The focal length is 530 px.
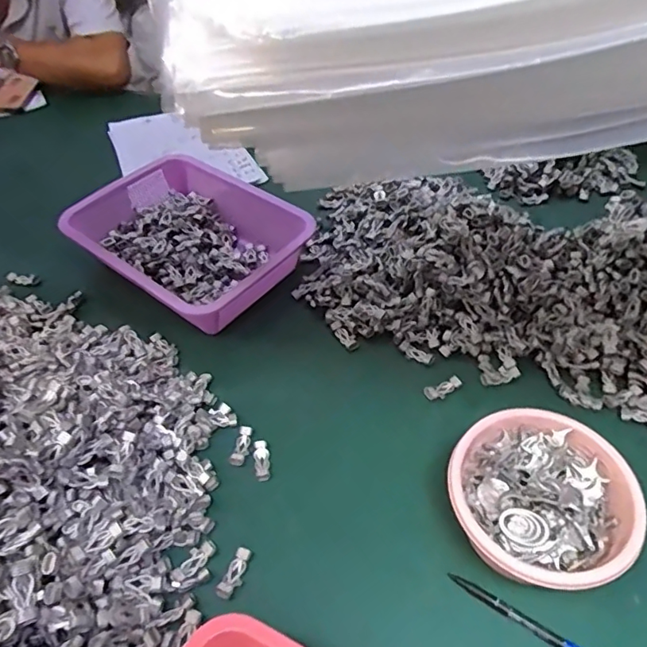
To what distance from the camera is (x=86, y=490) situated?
466 millimetres

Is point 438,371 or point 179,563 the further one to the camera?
point 438,371

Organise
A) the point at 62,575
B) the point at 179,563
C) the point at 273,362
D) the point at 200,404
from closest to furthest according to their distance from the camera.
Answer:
1. the point at 62,575
2. the point at 179,563
3. the point at 200,404
4. the point at 273,362

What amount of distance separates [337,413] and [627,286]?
354mm

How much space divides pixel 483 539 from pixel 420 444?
0.137 m

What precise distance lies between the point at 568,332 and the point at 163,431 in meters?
0.451

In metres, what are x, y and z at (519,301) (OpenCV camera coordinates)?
(0.229, -0.026, 0.621)

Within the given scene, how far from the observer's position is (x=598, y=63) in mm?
197

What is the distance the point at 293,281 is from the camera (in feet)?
2.361

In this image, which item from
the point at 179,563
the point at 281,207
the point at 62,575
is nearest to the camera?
the point at 62,575

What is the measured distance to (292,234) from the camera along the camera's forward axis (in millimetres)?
734

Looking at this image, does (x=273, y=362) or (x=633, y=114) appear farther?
(x=273, y=362)

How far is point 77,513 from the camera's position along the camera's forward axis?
0.456 metres

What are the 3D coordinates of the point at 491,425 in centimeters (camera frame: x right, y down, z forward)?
(15.2, 9.2, 48.0)

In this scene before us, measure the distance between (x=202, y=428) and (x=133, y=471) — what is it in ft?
0.306

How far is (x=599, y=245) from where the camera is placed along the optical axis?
609mm

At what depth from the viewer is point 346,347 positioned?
2.122ft

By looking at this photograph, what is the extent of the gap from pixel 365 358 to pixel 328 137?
1.353ft

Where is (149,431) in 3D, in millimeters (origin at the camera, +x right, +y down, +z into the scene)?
(-177, 109, 538)

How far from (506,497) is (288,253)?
372 millimetres

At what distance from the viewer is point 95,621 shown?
41.2 centimetres

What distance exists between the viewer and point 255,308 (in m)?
0.690

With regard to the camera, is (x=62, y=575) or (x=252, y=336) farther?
(x=252, y=336)
